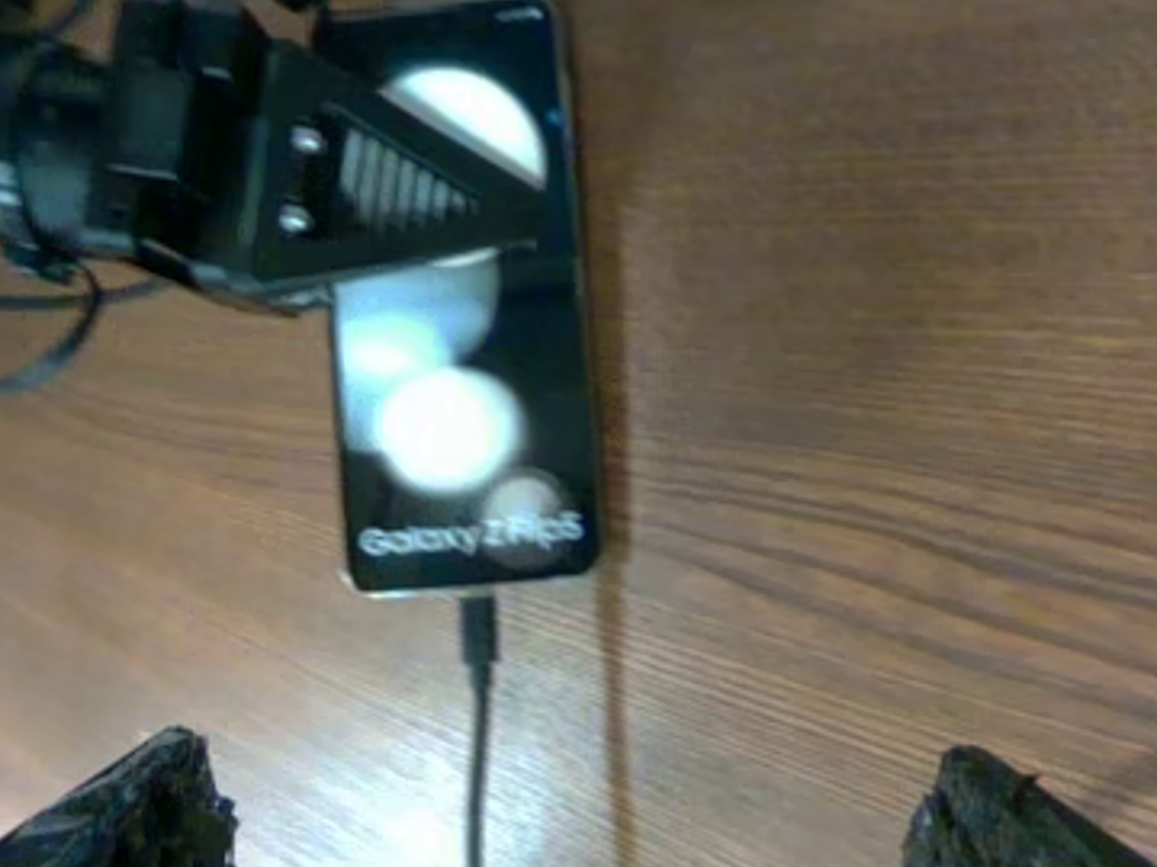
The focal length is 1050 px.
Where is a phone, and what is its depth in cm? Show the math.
Pixel: (470, 444)
Edges: (331, 303), (582, 285)
Size in pixels = sqrt((582 - 331)**2 + (303 - 285)**2) = 252 px
Real size ~ 6.9 cm
Distance from the camera = focal length * real size / size in pixels = 1050 * 6.9 / 252 = 28.8 cm
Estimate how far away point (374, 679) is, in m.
0.354
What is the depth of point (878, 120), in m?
0.243
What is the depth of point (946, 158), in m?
0.232
